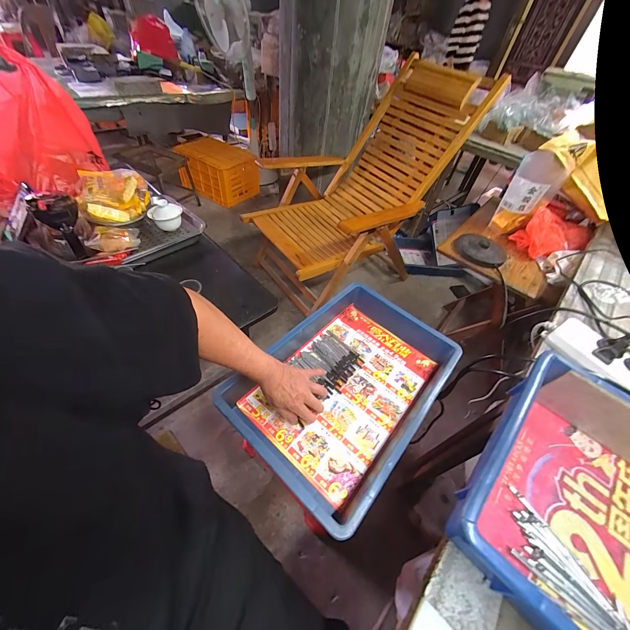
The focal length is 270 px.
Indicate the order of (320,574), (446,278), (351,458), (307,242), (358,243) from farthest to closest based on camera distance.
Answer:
(446,278), (307,242), (358,243), (320,574), (351,458)

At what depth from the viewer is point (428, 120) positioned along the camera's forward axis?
3.613ft

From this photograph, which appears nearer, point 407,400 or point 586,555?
point 586,555

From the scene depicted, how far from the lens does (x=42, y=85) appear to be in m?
0.597

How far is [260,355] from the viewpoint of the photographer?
1.408ft

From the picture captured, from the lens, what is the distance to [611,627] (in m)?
0.246

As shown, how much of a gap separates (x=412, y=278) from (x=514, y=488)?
4.256 feet

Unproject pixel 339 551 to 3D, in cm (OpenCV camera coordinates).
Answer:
(6.8, 64.7, 74.1)

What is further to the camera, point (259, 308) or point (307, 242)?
point (307, 242)

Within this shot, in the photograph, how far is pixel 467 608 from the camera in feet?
0.835

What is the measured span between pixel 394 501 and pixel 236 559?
2.116 ft

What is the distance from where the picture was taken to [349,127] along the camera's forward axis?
127.8 centimetres

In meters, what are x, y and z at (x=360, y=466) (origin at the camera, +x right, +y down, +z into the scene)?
(0.079, 0.263, 0.471)

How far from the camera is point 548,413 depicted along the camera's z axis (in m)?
0.386

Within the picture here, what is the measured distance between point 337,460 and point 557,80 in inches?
65.85

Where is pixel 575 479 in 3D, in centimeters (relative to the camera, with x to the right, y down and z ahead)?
(31.8, 20.0, 33.1)

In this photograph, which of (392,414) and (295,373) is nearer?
(295,373)

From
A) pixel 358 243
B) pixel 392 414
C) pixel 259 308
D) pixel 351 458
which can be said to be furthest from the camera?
pixel 358 243

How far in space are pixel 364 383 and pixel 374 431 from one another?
0.098 meters

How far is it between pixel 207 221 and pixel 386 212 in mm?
1275

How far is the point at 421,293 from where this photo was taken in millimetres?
1468

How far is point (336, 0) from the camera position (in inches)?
36.19

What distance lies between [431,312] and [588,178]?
30.63 inches
